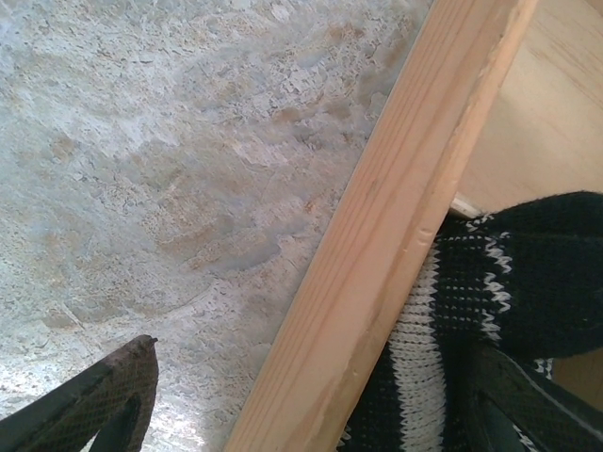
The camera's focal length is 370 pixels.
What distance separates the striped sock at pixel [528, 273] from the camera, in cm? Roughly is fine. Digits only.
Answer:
8
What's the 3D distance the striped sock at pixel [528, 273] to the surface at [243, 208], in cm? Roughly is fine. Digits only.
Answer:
8
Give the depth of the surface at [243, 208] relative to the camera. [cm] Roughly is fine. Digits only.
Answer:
12
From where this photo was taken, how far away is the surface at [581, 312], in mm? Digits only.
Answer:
74
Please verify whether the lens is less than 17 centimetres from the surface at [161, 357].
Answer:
yes
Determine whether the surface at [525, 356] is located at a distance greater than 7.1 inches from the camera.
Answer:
no
